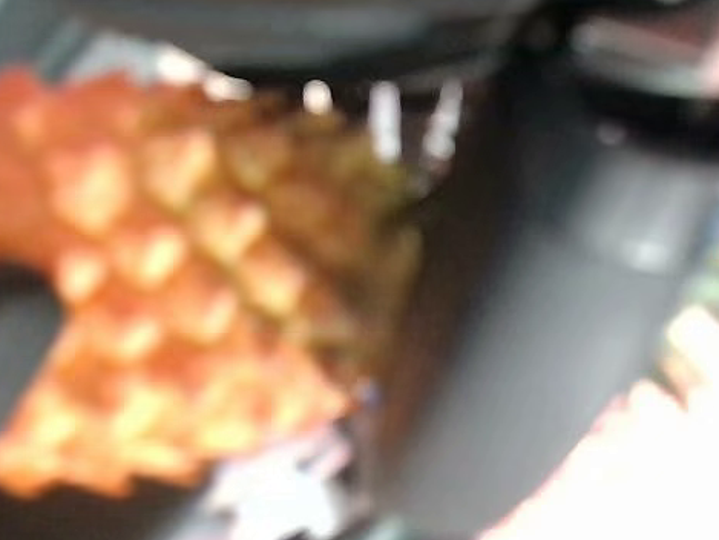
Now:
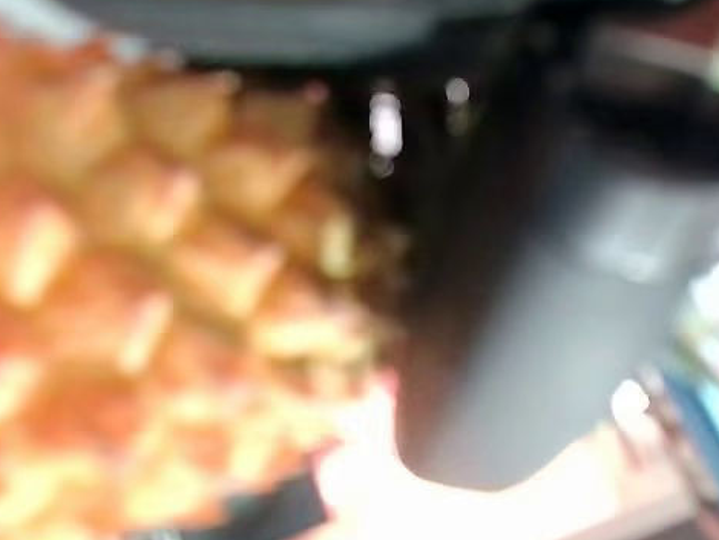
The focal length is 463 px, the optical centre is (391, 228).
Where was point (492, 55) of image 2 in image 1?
on the gripper
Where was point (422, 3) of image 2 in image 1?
on the gripper
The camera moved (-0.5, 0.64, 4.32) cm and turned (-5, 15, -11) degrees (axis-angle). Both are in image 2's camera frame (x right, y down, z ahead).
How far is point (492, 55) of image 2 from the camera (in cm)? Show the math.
Same point in image 1: it moves with the camera, so can't triangulate
Depth: about 6.5 cm
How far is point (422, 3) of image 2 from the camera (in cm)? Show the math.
Same point in image 1: it moves with the camera, so can't triangulate
Depth: about 6.8 cm
